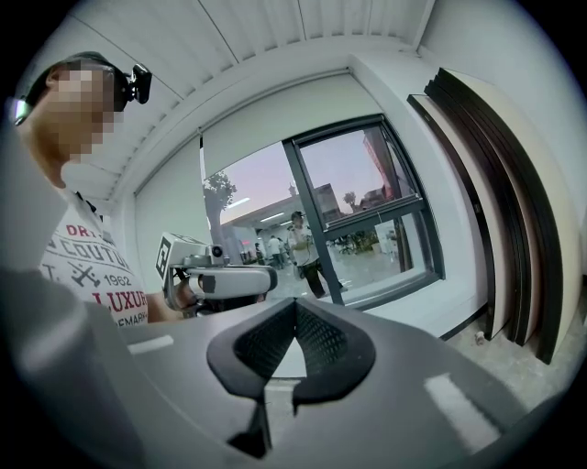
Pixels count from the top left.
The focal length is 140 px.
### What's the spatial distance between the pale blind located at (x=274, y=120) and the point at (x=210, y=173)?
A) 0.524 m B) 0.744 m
B

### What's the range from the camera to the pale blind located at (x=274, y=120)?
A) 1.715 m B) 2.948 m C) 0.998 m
C

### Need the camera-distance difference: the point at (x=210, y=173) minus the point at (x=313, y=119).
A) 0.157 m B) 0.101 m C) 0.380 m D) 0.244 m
A

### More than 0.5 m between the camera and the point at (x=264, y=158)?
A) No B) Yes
B

